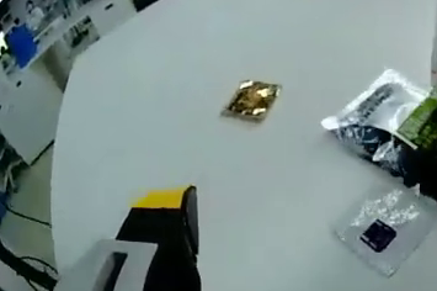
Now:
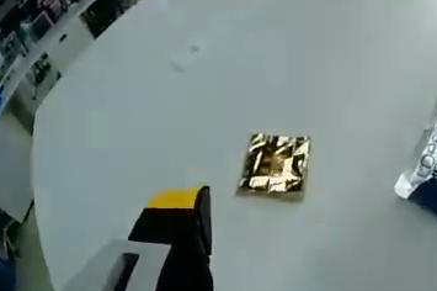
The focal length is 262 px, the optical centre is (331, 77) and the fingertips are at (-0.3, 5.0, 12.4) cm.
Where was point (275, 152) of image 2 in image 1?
[255, 91]
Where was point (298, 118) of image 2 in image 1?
[278, 73]
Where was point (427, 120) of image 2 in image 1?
[368, 85]
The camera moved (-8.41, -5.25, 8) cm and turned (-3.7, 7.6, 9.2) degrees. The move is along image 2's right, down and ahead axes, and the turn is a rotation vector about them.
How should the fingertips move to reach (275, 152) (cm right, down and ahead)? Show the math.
In image 1: (255, 91)
Lens distortion: small
Corrected for the turn = (255, 91) rotated by (3.7, -7.6, -9.2) degrees = (218, 90)
Disparity in y = 90 - 152 = -62 px
Pixels from centre = 90 - 77 = 13 px
Depth = (focal length × move down - pixels from centre × move ahead) / disparity = (262 × (-5.25) - 13 × 8) / (-62) = (-1375.5 - 104) / (-62) = -1479.5 / (-62) = 23.9 cm
Right of the camera ≈ -5.3 cm
Down from the camera ≈ 7.2 cm
Offset = (right, down, depth) - fingertips = (-5.3, 7.2, 23.9) - (-0.3, 5.0, 12.4) = (-5.0, 2.2, 11.5) cm
Is that point where the fingertips would close? no
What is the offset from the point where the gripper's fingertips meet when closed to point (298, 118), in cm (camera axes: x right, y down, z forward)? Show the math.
In image 1: (278, 73)
Lens distortion: small
Corrected for the turn = (278, 73) rotated by (3.7, -7.6, -9.2) degrees = (239, 67)
Disparity in x = 239 - 298 = -59 px
Pixels from centre = 239 - 331 = -92 px
Depth = (focal length × move right - pixels from centre × move ahead) / disparity = (262 × (-8.41) - (-92) × 8) / (-59) = (-2203.42 - (-736)) / (-59) = -1467.42 / (-59) = 24.9 cm
Right of the camera = (x - centre x) × depth / focal length = (298 - 331) × 24.9 / 262 = -3.1 cm
Down from the camera = (y - centre y) × depth / focal length = (118 - 77) × 24.9 / 262 = 3.9 cm
Offset = (right, down, depth) - fingertips = (-3.1, 3.9, 24.9) - (-0.3, 5.0, 12.4) = (-2.8, -1.1, 12.5) cm
Is that point where the fingertips would close? no
